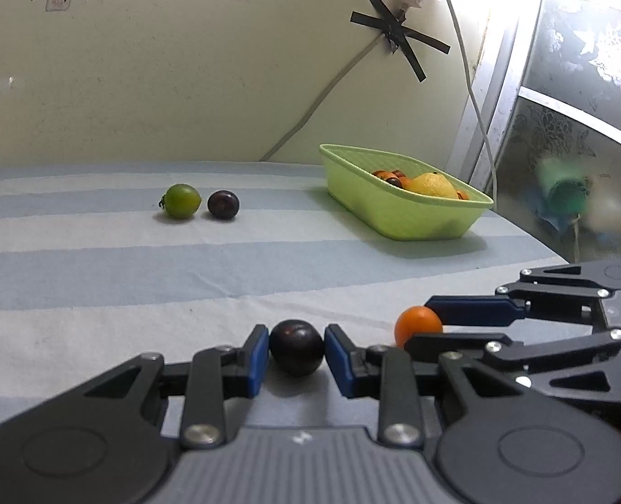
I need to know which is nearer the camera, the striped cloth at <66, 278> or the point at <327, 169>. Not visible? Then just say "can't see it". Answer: Looks like the striped cloth at <66, 278>.
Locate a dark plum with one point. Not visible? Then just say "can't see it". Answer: <295, 347>
